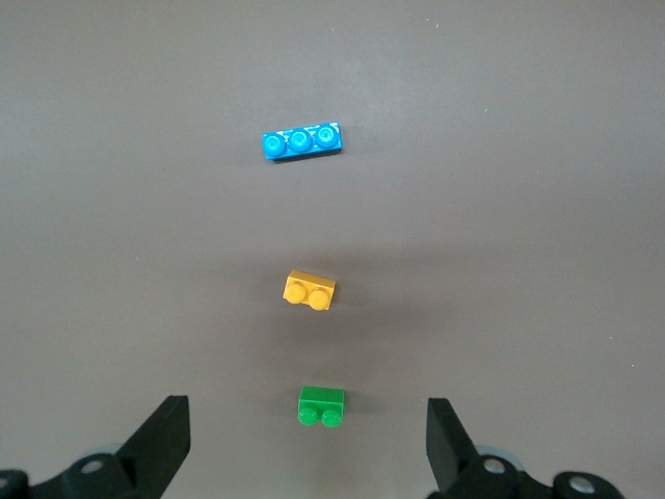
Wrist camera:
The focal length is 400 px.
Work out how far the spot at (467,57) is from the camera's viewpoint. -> I'd say 0.493 meters.
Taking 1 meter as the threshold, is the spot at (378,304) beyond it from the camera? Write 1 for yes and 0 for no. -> 0
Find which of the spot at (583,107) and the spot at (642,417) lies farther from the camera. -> My answer is the spot at (642,417).
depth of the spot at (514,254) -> Somewhere near 0.540 meters.
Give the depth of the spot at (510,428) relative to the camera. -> Around 0.593 meters.
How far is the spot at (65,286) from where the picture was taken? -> It's about 0.573 meters away.
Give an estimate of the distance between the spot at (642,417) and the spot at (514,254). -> It's about 0.316 meters.
